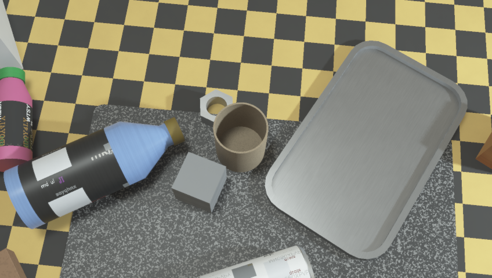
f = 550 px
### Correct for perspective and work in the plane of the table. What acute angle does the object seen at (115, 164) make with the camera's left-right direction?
Roughly 26°.

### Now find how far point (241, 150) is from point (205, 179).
Roughly 73 mm.

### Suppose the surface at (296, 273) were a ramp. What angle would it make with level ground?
Roughly 8°.

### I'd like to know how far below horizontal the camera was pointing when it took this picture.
Roughly 69°.

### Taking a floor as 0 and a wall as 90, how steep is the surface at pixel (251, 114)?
Roughly 90°.

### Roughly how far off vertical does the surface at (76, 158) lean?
Roughly 86°.

